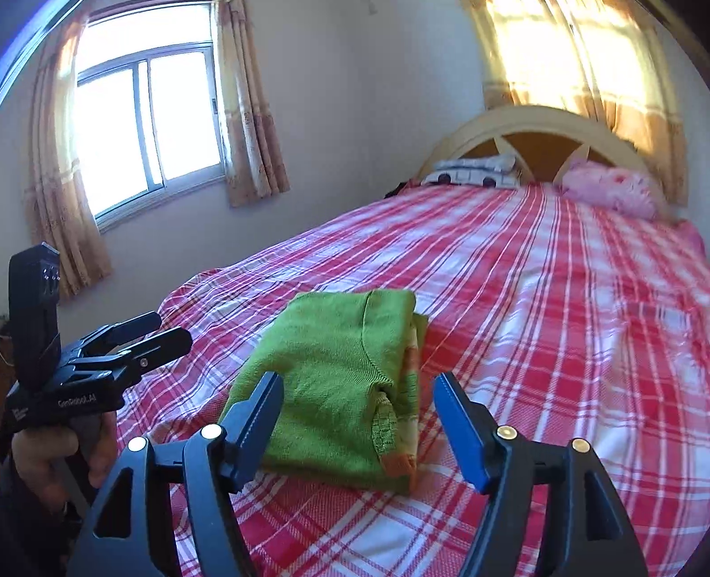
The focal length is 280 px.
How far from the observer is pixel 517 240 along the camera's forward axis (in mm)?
616

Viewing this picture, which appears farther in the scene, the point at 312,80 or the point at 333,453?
the point at 312,80

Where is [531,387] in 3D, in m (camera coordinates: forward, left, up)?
(0.236, -0.189, -0.103)

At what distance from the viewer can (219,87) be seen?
1.139 metres

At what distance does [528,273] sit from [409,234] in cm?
36.3

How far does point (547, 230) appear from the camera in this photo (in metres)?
0.664

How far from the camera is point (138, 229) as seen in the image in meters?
1.085

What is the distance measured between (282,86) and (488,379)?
199.6 cm

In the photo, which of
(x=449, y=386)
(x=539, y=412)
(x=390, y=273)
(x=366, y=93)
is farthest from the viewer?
(x=366, y=93)

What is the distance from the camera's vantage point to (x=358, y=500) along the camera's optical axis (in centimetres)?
18.4

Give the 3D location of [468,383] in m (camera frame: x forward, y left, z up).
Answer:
(0.277, -0.128, -0.105)

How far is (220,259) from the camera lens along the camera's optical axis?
1.471 m

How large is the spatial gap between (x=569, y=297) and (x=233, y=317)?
0.621 m

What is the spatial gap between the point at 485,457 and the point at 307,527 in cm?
19.7

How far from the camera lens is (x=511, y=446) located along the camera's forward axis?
0.211 feet

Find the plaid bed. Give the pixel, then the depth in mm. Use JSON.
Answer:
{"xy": [555, 309], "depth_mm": 351}

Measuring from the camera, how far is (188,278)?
1.345 metres

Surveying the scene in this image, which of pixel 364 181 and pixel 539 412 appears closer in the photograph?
pixel 539 412

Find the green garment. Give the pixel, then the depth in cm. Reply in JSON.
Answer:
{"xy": [327, 381], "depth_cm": 25.7}
